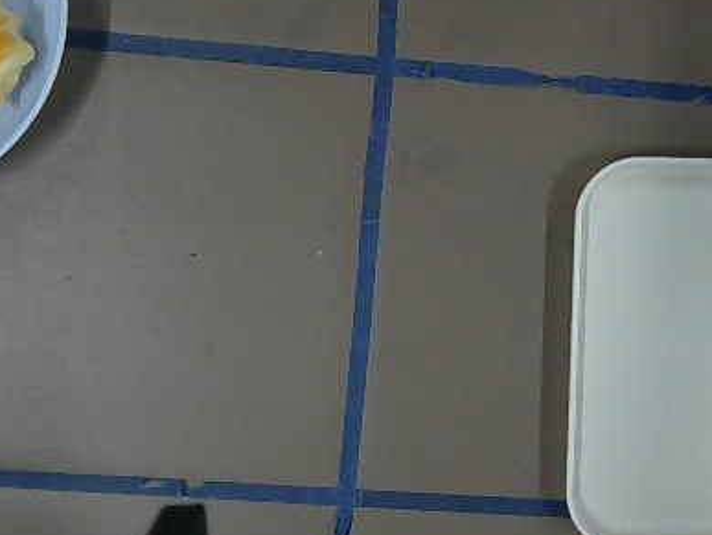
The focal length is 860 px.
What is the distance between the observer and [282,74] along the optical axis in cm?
45.2

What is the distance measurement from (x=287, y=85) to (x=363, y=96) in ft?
0.133

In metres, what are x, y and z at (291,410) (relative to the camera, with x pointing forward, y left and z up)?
(0.478, 0.035, -0.078)

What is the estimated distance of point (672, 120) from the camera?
459 millimetres

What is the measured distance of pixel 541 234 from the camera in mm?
466

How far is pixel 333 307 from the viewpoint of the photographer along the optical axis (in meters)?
0.470

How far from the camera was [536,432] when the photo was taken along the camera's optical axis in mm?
482

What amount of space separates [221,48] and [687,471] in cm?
34.8

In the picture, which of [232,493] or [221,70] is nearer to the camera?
[221,70]

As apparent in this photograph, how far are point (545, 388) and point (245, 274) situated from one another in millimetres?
177

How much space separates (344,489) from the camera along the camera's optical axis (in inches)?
19.08

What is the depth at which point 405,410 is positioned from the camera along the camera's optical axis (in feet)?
1.571

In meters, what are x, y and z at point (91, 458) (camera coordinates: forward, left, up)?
(0.479, 0.143, -0.103)

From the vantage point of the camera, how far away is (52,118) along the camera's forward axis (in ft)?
1.494

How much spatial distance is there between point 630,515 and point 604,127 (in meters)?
0.219

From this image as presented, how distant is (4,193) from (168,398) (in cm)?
13.9

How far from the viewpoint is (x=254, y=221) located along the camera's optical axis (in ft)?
1.519

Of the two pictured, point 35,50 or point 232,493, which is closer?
point 35,50

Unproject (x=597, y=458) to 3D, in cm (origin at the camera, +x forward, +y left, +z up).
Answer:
(48.2, -13.5, -10.7)

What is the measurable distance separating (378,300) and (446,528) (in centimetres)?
13.5

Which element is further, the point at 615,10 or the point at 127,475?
the point at 127,475
